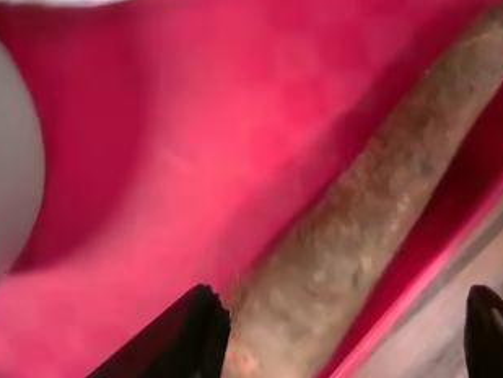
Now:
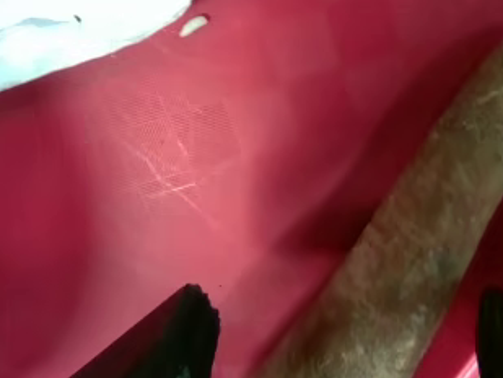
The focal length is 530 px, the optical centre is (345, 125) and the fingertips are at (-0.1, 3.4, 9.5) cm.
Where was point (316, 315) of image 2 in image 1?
[324, 202]
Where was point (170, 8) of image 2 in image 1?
out of view
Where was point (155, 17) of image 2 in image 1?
out of view
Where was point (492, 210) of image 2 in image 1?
[465, 131]
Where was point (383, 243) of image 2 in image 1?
[381, 148]
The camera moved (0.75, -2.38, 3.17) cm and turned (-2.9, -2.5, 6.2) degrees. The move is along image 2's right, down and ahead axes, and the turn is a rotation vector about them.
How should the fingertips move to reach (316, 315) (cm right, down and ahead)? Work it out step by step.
Match in image 1: (324, 202)
Lens distortion: small
With the camera's turn undone = (324, 202) rotated by (2.9, 2.5, -6.2) degrees = (354, 175)
Disparity in y = 175 − 315 = -140 px
Pixels from centre = 175 − 125 = 50 px
Depth = (focal length × move down − pixels from centre × move ahead) / disparity = (530 × (-2.38) − 50 × 3.17) / (-140) = (-1261.4 − 158.5) / (-140) = -1419.9 / (-140) = 10.1 cm
Right of the camera = (x − centre x) × depth / focal length = (316 − 345) × 10.1 / 530 = -0.6 cm
Down from the camera = (y − centre y) × depth / focal length = (315 − 125) × 10.1 / 530 = 3.6 cm
Offset = (right, down, depth) − fingertips = (-0.6, 3.6, 10.1) − (-0.1, 3.4, 9.5) = (-0.5, 0.2, 0.6) cm
Between the fingers? yes
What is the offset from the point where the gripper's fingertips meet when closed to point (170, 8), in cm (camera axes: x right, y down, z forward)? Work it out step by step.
Match in image 1: out of view, so can't triangulate
Depth ≈ 9.1 cm
Right of the camera = (x − centre x) × depth / focal length = (170 − 345) × 9.1 / 530 = -3.0 cm
Down from the camera = (y − centre y) × depth / focal length = (8 − 125) × 9.1 / 530 = -2.0 cm
Offset = (right, down, depth) − fingertips = (-3.0, -2.0, 9.1) − (-0.1, 3.4, 9.5) = (-2.9, -5.4, -0.4) cm
Between the fingers? no
